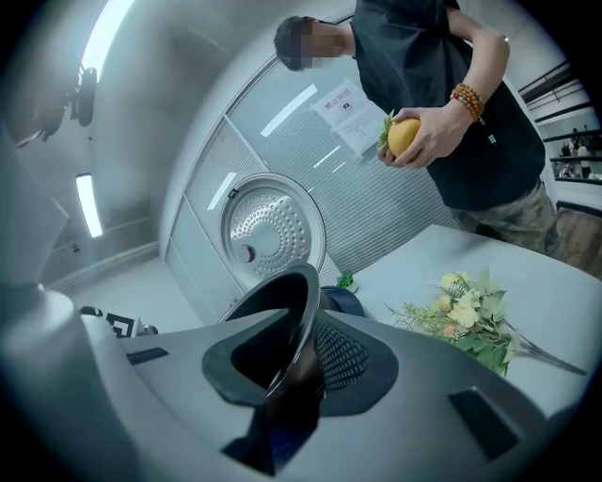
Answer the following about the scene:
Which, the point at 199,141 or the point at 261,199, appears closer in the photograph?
the point at 261,199

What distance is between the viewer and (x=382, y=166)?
0.709 metres

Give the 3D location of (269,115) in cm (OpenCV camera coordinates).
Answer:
(-22.1, -93.0, 85.0)

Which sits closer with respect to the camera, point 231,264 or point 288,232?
point 288,232

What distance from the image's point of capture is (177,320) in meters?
2.137

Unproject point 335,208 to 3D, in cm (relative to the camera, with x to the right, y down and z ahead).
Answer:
(23.3, -20.1, 88.8)

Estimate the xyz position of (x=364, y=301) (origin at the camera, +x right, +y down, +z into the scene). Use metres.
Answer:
(0.225, 0.214, 0.443)

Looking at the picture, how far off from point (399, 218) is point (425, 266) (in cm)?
49.6

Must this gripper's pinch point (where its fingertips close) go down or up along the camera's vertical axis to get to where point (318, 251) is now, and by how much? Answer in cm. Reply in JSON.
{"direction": "up", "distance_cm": 3.1}

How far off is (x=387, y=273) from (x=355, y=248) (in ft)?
1.403

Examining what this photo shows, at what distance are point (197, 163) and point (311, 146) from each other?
1.306m

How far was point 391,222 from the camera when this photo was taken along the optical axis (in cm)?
78.0

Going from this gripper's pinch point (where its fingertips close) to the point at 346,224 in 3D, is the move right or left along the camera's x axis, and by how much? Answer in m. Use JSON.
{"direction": "right", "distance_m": 0.314}

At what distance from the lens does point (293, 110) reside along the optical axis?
78.0 centimetres

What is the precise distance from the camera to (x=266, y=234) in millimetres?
296

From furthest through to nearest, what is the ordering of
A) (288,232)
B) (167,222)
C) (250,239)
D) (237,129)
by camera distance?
1. (167,222)
2. (237,129)
3. (250,239)
4. (288,232)

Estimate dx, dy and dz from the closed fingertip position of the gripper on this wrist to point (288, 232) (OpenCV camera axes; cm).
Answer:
(-1.4, -6.8, 17.0)

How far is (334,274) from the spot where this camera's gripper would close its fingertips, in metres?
0.953

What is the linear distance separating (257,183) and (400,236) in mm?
885

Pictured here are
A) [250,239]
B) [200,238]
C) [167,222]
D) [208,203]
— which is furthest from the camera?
[167,222]

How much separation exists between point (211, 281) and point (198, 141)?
176.7 centimetres

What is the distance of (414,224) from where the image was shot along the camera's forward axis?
2.385ft

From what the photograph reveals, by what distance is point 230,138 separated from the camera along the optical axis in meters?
1.029

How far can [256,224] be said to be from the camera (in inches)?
11.85

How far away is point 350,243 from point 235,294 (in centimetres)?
145.6

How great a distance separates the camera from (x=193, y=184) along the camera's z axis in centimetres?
138.8

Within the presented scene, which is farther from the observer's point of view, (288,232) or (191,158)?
(191,158)
